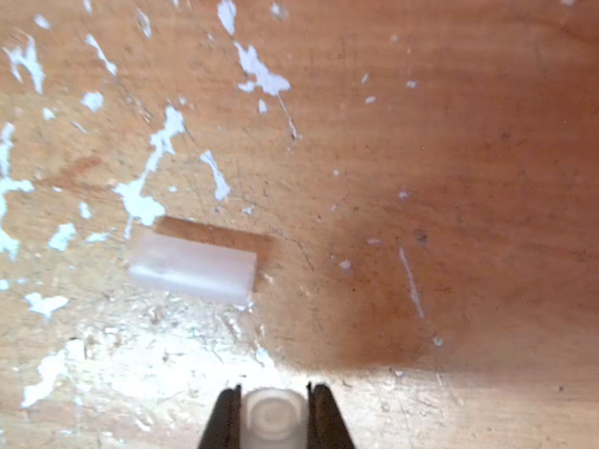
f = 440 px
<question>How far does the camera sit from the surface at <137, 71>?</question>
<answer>~0.133 m.</answer>
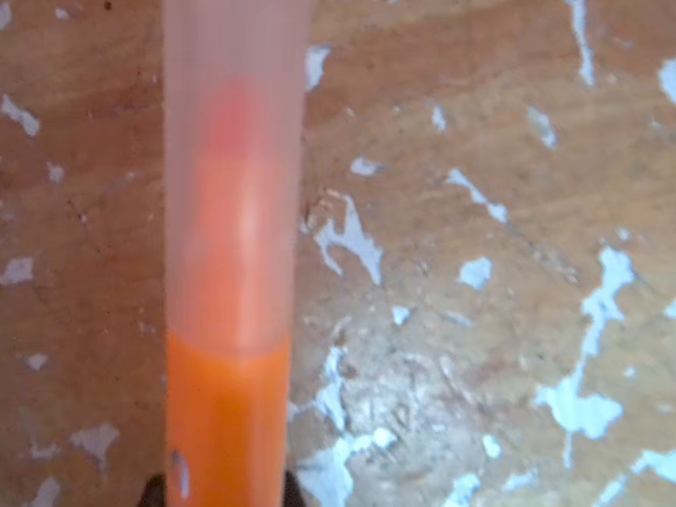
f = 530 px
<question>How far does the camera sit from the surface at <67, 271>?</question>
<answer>~0.094 m.</answer>
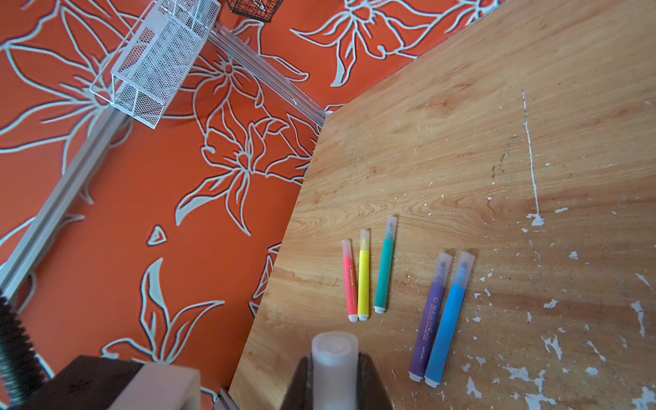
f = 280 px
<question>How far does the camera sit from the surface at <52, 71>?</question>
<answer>~0.551 m.</answer>
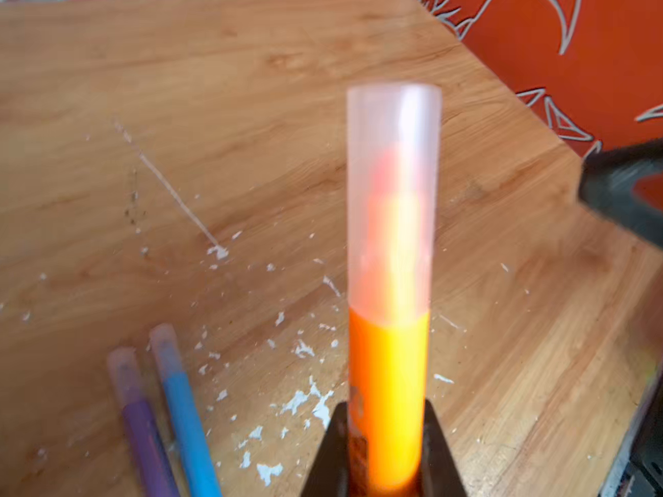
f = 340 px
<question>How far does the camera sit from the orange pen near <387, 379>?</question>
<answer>~0.061 m.</answer>
